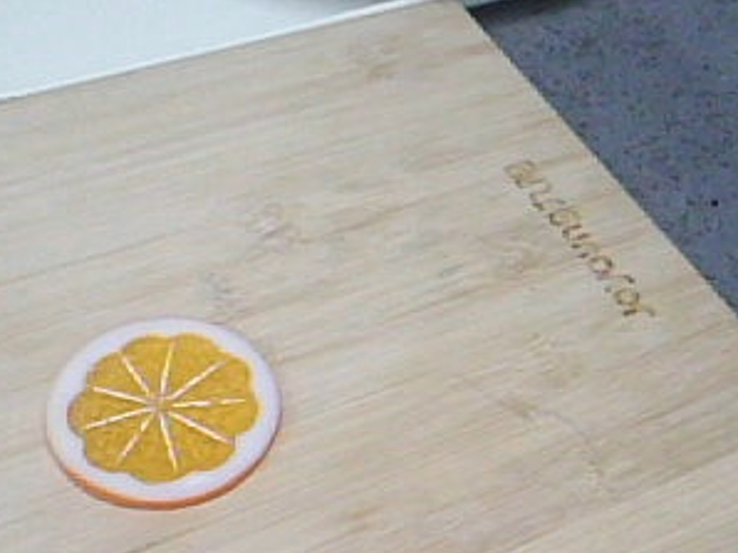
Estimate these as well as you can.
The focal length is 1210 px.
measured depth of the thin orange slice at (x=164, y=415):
0.302 m
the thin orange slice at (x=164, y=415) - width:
0.056 m
